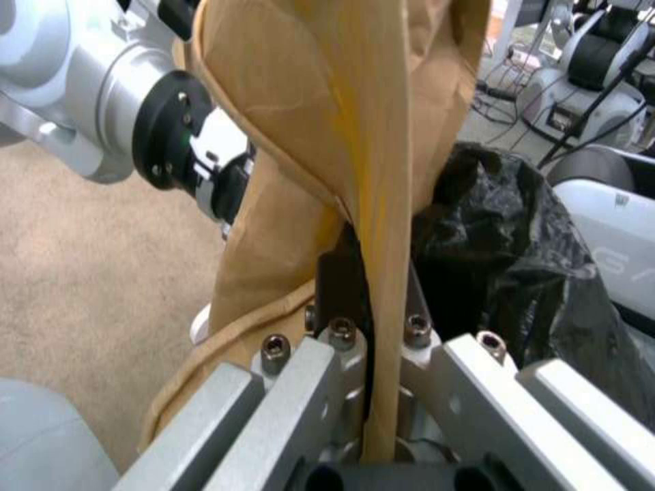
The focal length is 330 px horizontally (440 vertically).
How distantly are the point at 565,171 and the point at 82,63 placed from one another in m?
0.765

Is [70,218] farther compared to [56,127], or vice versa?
[70,218]

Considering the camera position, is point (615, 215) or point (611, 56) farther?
point (611, 56)

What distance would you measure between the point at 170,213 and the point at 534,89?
205.6 centimetres

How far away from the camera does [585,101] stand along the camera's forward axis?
5.870 feet

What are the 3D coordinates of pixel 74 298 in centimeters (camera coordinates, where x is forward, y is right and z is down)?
(80.7, -62.0, 9.9)

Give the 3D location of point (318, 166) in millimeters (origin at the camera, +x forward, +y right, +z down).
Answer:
(126, -4, -22)

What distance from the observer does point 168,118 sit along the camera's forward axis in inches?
9.49

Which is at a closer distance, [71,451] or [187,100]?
[187,100]

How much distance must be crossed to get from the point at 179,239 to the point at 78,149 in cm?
75.6

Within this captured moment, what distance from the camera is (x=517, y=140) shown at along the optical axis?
183.8cm

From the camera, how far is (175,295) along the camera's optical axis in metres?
0.853

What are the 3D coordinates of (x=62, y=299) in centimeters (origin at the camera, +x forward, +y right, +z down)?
(79.9, -64.3, 10.0)

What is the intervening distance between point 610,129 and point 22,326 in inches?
99.41

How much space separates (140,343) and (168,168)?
0.632 m

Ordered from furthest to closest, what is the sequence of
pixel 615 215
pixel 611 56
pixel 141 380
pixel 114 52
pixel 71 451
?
pixel 611 56
pixel 141 380
pixel 615 215
pixel 71 451
pixel 114 52

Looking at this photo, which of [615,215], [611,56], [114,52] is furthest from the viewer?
[611,56]

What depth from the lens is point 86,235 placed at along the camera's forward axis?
0.942 m

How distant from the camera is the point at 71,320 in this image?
767 mm

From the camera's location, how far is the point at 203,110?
9.93 inches

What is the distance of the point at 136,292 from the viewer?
2.755 ft

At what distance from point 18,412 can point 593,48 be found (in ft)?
7.784

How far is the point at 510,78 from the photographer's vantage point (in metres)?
2.454
